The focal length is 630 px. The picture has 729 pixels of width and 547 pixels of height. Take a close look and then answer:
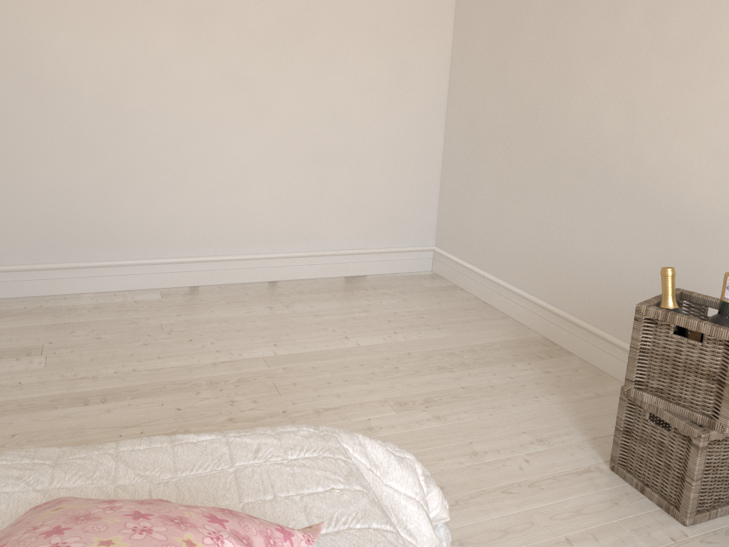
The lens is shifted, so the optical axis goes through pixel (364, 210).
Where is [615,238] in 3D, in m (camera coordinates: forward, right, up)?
(2.51, 1.00, -0.11)

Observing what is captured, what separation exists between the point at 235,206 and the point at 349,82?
912mm

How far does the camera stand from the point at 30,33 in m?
2.80

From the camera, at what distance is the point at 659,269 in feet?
7.60

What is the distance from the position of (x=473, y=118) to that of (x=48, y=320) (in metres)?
2.31

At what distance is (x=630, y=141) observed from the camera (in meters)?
2.43

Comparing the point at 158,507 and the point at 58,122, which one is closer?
the point at 158,507

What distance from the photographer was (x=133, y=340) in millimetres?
2583

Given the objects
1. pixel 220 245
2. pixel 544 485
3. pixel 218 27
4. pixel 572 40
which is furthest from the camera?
pixel 220 245

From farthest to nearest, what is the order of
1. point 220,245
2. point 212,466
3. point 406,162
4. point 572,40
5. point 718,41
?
point 406,162, point 220,245, point 572,40, point 718,41, point 212,466

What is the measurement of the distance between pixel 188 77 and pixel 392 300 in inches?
59.9

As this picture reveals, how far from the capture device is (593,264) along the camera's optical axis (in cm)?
262

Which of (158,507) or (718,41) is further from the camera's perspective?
(718,41)

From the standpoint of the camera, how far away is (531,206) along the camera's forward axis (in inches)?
118

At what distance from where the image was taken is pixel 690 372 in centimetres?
165

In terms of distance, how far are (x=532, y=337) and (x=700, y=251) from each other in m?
0.93

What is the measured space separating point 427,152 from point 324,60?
2.70 feet

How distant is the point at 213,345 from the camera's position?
102 inches

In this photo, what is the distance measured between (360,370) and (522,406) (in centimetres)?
62

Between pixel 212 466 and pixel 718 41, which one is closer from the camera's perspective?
pixel 212 466

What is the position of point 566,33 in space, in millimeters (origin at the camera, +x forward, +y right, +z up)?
(2748, 883, 771)

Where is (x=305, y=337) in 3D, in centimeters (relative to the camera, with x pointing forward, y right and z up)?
(272, -26, -55)

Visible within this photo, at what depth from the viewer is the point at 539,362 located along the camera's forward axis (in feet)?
8.56
